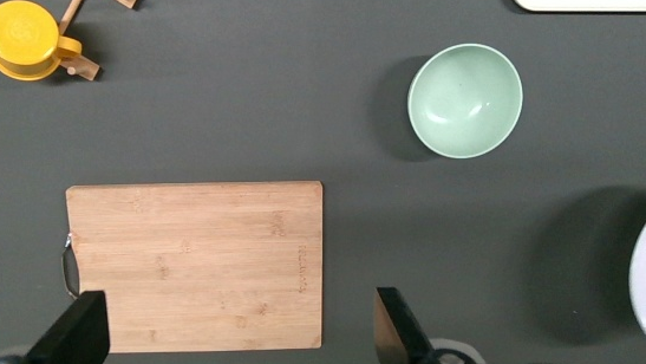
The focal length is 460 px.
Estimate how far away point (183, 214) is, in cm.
59.3
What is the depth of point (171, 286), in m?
0.613
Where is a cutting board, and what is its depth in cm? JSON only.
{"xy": [203, 267], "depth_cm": 60.8}
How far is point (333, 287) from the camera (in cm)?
63.2
